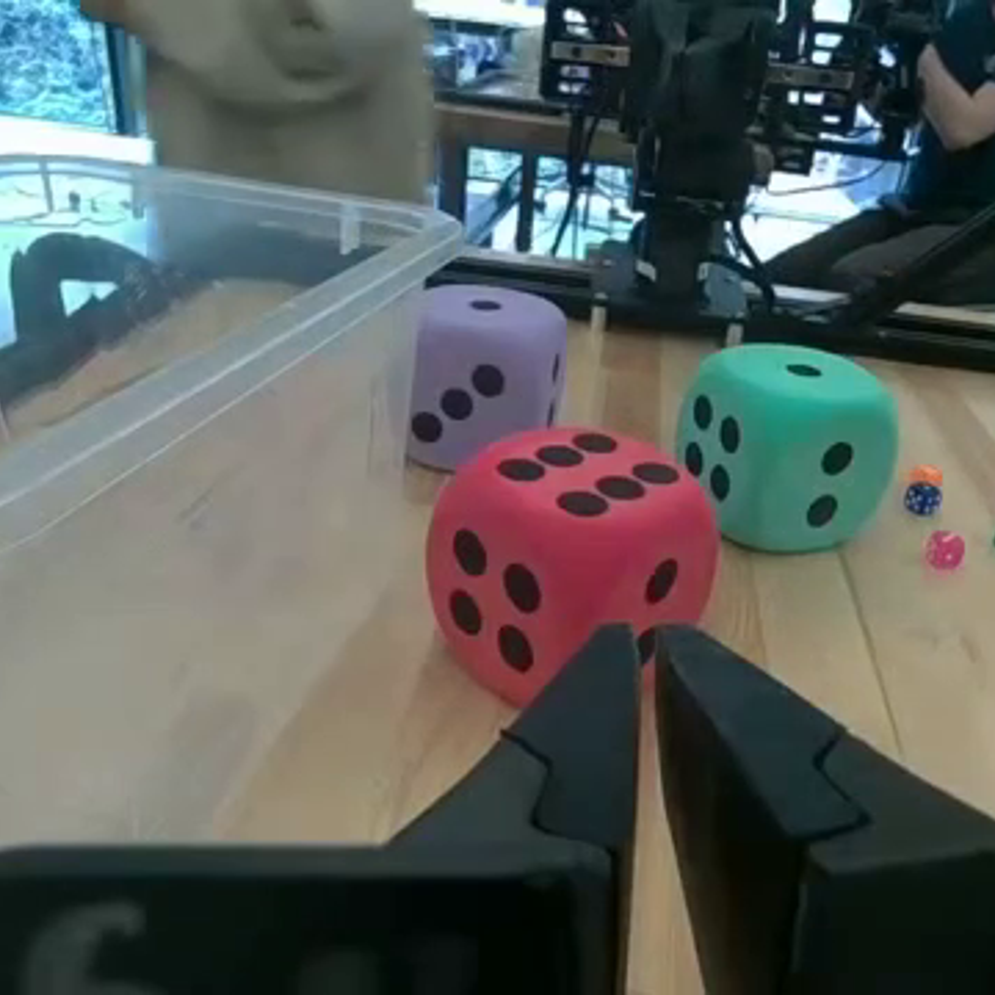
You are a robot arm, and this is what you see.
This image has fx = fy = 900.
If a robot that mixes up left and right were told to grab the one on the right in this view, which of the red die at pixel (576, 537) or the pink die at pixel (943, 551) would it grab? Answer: the red die
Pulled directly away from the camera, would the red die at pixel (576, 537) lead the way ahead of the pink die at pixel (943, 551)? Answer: no
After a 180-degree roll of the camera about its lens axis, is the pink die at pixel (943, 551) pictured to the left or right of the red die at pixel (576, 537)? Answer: left
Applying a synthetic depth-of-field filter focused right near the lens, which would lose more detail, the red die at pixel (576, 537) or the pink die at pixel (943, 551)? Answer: the pink die
